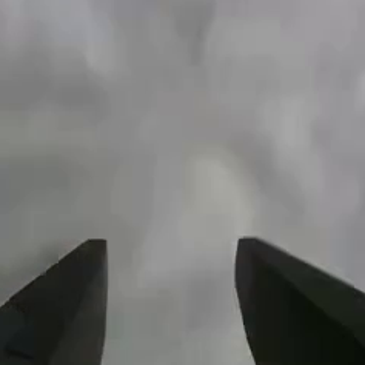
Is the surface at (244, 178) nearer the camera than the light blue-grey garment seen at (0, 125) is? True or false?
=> False.
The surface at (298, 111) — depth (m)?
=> 0.173 m.
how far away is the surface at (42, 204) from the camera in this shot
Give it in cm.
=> 13.7 cm.
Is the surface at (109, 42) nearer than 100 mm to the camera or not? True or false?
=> False.
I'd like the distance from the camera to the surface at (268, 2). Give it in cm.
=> 18.2 cm.
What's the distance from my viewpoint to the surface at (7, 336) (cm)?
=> 6.1 cm.
